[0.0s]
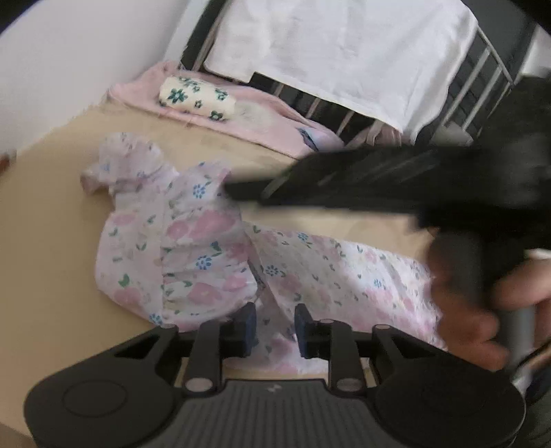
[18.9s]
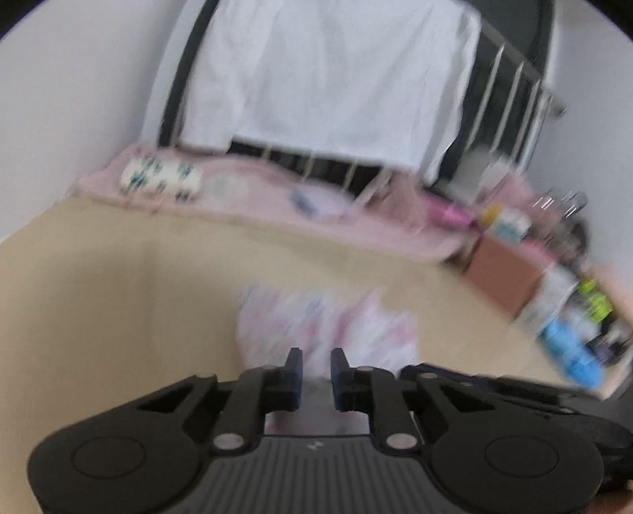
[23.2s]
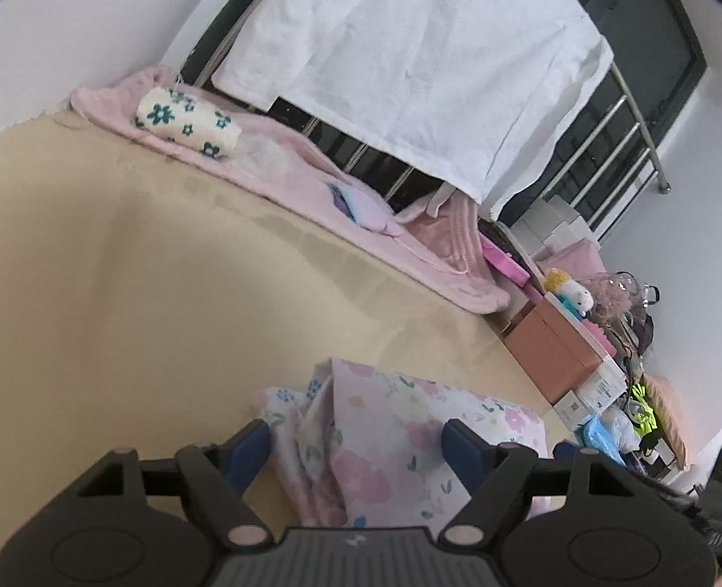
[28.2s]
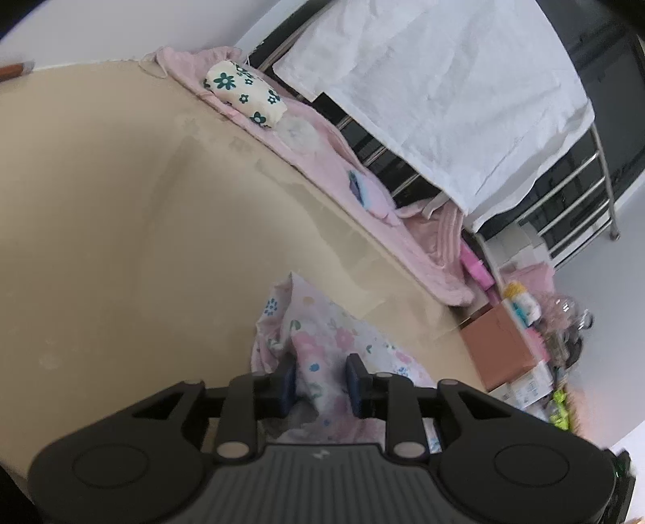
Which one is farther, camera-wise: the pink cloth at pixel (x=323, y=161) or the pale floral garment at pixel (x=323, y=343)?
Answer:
the pink cloth
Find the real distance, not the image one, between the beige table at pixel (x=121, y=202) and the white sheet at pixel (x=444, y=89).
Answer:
0.770 metres
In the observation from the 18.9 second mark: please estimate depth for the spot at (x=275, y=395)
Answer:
0.097 metres
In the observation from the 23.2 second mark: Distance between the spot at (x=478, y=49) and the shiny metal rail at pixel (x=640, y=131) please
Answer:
0.764 metres
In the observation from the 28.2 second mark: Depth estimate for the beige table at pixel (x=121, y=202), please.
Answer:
0.153 metres
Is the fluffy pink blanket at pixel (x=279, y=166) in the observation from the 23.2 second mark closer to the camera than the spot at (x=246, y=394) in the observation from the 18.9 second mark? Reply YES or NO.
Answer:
NO
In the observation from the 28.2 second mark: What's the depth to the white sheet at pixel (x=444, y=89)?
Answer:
0.591 metres
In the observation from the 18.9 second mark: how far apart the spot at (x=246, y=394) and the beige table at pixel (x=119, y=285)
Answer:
0.235 metres
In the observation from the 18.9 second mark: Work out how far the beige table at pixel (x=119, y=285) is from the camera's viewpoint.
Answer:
0.241 metres
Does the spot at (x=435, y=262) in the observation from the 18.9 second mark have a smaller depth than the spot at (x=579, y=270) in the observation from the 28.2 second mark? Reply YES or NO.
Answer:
YES
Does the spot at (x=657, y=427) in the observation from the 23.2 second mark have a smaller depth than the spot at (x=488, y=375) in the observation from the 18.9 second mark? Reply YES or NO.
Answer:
NO
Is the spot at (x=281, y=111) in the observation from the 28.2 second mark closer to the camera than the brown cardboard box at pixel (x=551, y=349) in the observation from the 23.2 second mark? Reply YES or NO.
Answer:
YES
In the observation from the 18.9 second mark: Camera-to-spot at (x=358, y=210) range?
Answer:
0.757 metres
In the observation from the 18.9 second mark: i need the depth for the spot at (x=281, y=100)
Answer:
0.631 metres
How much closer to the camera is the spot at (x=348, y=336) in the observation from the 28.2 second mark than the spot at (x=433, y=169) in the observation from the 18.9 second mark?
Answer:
0.636 metres
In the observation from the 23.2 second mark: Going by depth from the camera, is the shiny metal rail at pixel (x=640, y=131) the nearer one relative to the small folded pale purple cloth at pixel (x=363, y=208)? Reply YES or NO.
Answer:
NO
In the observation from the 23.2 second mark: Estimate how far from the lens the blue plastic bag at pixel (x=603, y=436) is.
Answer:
0.520 metres
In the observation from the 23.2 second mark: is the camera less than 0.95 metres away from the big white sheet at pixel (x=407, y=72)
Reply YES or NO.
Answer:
YES
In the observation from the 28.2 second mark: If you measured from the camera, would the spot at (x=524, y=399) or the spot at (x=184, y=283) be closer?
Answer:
the spot at (x=184, y=283)
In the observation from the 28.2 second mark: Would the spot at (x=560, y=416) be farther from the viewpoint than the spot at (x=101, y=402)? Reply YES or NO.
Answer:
YES
